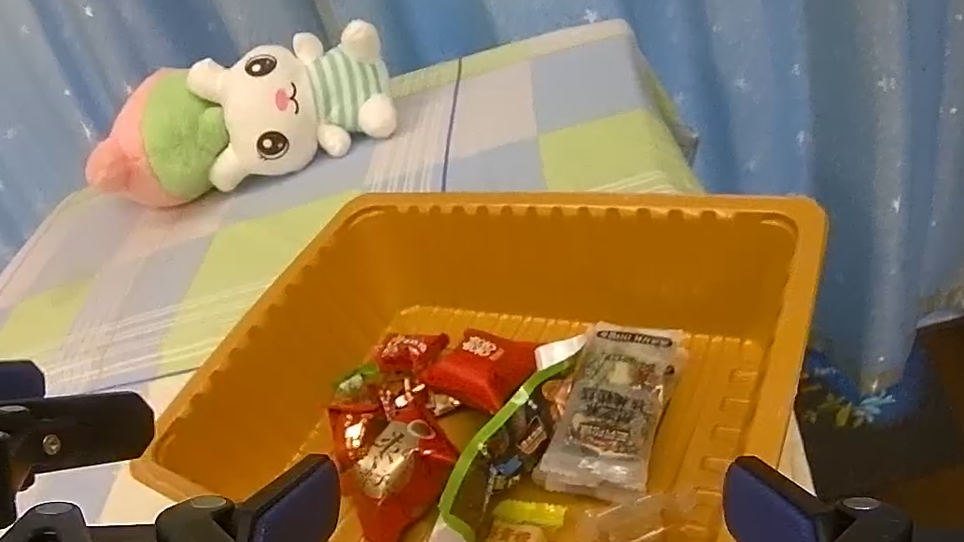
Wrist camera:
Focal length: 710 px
Which is nearer to bumping into the top border of the picture: the grey packet located at (614, 409) or the yellow-green candy located at (516, 540)?
=> The grey packet
If the robot must leave behind whichever item appears nearer the bottom of the photo, which of the grey packet located at (614, 409) or the yellow-green candy located at (516, 540) does it take?
=> The grey packet
